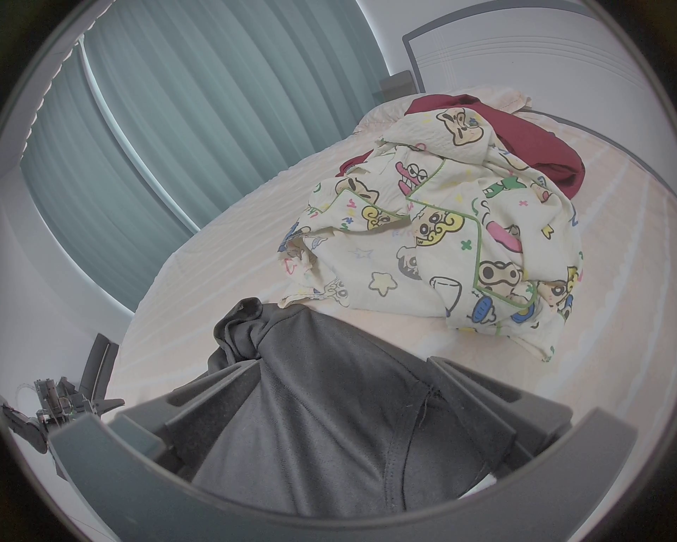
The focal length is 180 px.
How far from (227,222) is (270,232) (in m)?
0.452

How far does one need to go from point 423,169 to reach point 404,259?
0.097m

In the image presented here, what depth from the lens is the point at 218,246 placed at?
530mm

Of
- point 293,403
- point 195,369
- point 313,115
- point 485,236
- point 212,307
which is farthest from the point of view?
point 313,115

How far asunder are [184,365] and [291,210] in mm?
392

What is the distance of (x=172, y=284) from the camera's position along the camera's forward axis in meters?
0.550

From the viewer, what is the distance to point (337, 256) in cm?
17.0

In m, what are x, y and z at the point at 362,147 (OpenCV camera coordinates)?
(0.084, -0.426, 0.556)

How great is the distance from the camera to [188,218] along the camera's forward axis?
1.124 m

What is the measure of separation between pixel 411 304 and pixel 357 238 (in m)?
0.093

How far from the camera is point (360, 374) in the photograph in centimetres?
12.0

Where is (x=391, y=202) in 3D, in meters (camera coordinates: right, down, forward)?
(0.053, -0.069, 0.173)

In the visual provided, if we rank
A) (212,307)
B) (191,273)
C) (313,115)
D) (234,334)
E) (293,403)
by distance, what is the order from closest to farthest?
(293,403), (234,334), (212,307), (191,273), (313,115)

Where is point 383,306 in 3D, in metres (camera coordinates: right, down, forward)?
(0.037, 0.028, 0.144)

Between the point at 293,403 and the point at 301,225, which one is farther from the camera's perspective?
the point at 301,225

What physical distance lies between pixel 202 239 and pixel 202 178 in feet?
2.049

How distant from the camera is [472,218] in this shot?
0.107 metres

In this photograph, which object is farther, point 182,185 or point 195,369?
point 182,185

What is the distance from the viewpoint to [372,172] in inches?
6.98

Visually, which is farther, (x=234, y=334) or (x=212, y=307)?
(x=212, y=307)

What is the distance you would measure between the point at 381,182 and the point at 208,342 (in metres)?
0.330

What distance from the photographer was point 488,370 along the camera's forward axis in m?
0.096

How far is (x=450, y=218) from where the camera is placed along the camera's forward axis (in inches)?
4.61
